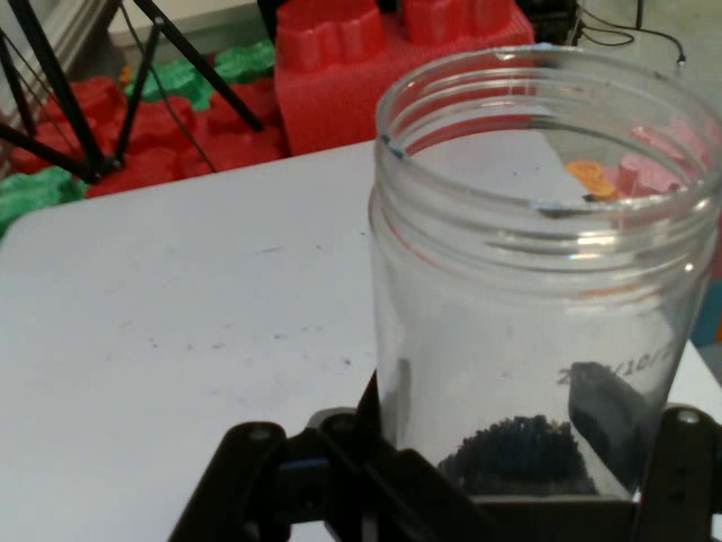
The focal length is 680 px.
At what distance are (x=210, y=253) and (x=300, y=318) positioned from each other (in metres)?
0.147

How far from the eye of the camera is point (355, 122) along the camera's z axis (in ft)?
2.684

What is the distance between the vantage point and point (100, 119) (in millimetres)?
1132

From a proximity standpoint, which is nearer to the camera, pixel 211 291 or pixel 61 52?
pixel 211 291

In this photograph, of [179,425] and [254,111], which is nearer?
[179,425]

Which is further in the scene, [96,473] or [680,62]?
[680,62]

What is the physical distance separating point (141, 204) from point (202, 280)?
0.587 ft

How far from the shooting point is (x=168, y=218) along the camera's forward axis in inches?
28.60

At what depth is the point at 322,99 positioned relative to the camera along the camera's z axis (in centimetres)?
79.9

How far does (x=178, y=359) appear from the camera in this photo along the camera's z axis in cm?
55.7

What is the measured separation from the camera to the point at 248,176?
2.500 feet

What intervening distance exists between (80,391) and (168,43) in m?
0.844

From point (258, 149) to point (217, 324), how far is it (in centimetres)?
39.2

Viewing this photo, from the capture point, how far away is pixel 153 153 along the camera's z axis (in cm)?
96.2

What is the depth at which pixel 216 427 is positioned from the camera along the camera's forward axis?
495 mm

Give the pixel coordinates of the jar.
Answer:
(540,281)

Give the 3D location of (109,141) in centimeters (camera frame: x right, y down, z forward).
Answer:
(-38.9, -20.0, 106.5)

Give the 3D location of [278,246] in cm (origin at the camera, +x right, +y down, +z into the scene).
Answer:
(-8.0, -2.3, 65.1)
